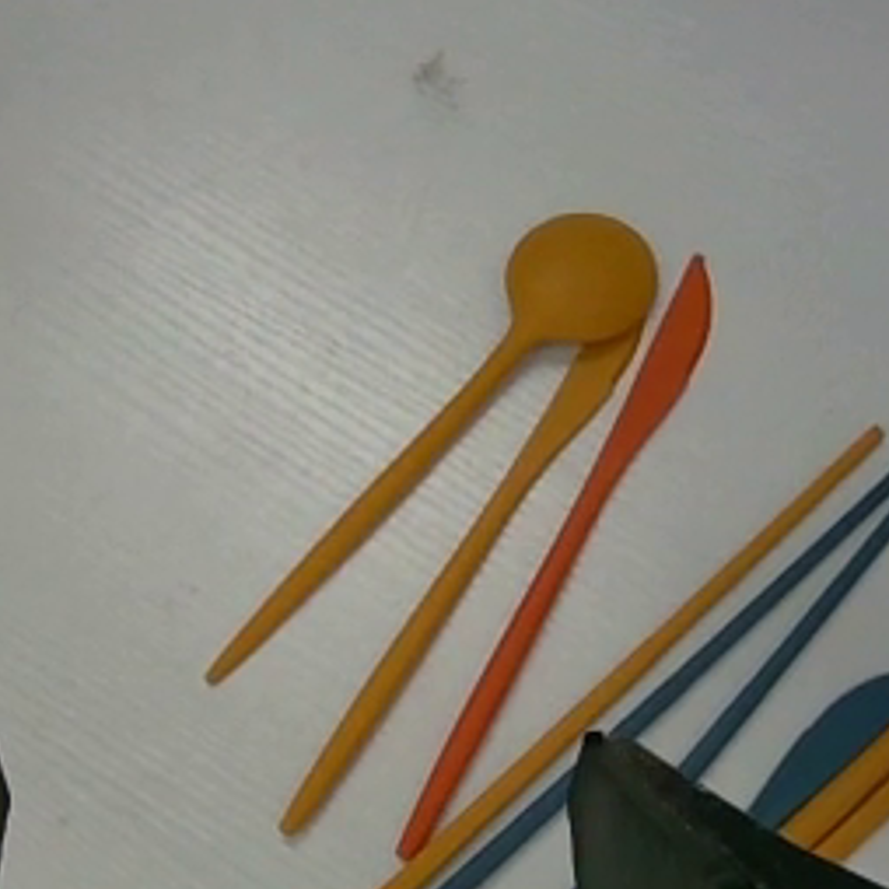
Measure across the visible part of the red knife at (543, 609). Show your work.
True size ~ 17.7 cm
Endpoints: (423, 847), (709, 282)
Apparent size = sqrt((709 - 423)**2 + (847 - 282)**2) = 633 px
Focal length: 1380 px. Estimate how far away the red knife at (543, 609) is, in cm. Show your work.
Depth = focal length * true size / apparent size = 1380 * 17.7 / 633 = 38.6 cm
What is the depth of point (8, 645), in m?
0.40
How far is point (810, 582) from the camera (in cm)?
36.6
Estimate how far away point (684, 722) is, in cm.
36.3
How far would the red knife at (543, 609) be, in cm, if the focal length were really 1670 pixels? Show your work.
Depth = focal length * true size / apparent size = 1670 * 17.7 / 633 = 46.7 cm
